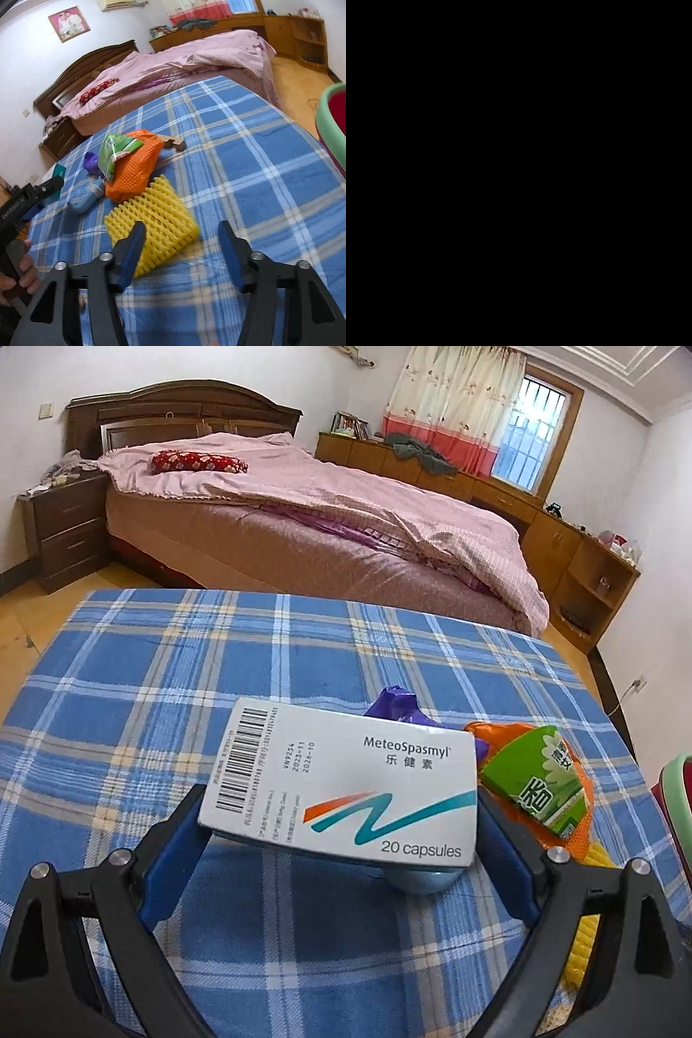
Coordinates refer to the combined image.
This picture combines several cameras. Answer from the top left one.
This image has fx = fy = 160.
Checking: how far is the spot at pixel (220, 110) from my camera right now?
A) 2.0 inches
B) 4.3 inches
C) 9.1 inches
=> C)
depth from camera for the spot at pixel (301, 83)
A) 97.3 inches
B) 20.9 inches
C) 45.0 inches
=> C)
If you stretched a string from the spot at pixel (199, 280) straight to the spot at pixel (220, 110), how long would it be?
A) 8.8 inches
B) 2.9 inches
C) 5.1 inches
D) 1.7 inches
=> A)
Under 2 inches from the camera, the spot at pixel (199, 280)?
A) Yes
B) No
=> B)
